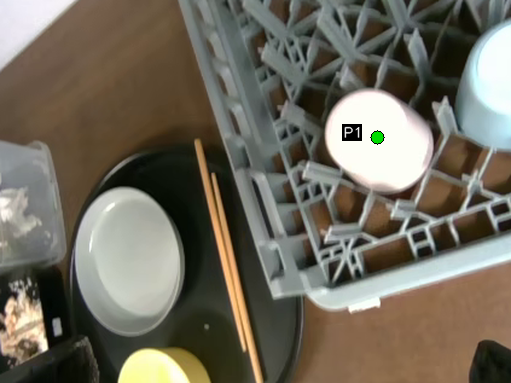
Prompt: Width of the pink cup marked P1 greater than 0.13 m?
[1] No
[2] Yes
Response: [1] No

